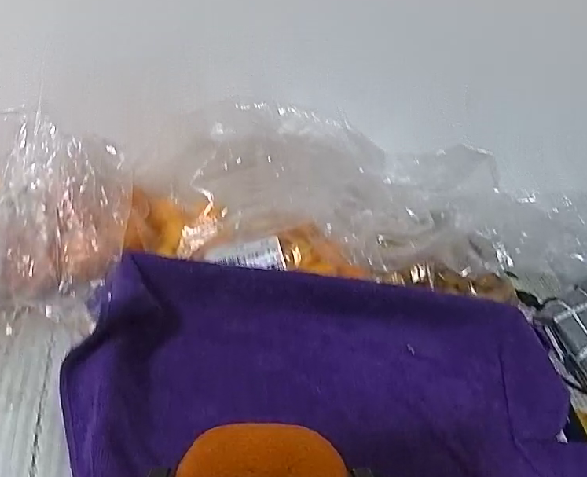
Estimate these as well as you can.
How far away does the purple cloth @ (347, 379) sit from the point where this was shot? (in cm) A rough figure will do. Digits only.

31

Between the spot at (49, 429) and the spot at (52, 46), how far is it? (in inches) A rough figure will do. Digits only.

11

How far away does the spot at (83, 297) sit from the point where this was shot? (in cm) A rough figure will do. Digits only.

27

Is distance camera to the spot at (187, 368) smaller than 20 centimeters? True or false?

false

